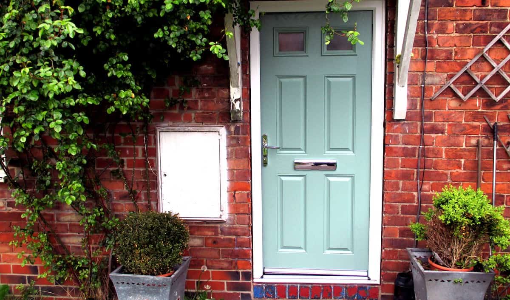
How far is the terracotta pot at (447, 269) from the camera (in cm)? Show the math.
Opposite edges: (427, 260), (472, 270)
Physical span ≈ 29.7 cm
Apparent span = √((472 − 427)² + (270 − 260)²) = 46 px
Focal length ≈ 380 px
Distance = focal length × physical span / apparent span = 380 × 29.7 / 46 = 245.3 cm
